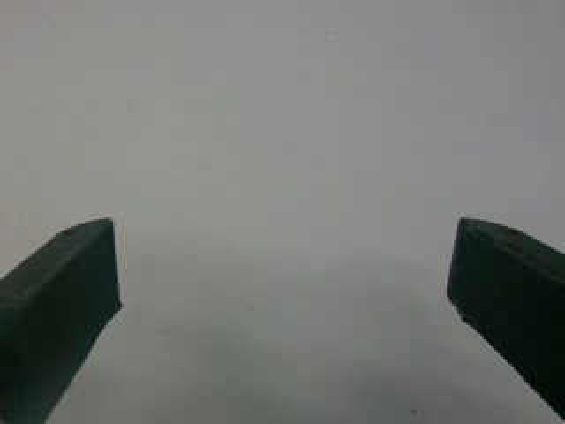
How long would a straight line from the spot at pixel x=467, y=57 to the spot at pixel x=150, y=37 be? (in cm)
19.5 centimetres

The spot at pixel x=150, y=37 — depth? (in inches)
9.3 inches

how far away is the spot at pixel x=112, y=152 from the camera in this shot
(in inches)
6.7 inches

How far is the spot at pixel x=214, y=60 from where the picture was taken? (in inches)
8.8 inches

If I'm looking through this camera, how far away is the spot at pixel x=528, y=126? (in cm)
20.3 centimetres

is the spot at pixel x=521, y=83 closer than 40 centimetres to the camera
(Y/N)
Y

